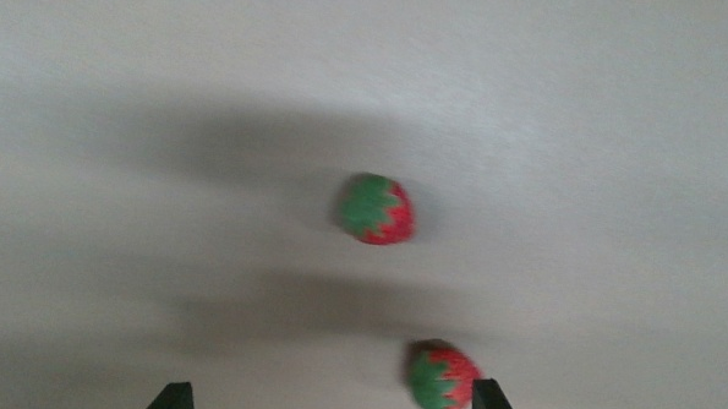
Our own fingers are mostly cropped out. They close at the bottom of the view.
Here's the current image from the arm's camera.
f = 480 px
[INFO] depth at the strawberry at (x=377, y=212) (millimeters): 203
[INFO] fingertip centering move for the strawberry at (x=377, y=212) (millimeters): 16 to the right, then 57 up
